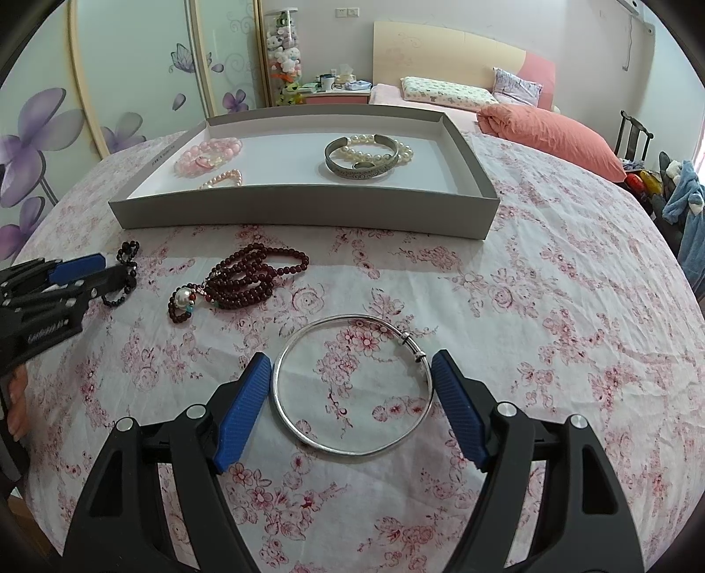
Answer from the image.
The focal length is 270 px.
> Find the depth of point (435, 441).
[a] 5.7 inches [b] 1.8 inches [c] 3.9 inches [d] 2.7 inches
c
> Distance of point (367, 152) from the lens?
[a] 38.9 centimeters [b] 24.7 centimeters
b
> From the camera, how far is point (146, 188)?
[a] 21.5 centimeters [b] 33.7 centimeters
a
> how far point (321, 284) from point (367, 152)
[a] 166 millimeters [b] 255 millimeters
a
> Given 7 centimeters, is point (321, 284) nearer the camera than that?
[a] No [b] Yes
a
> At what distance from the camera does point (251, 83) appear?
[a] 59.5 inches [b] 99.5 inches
a
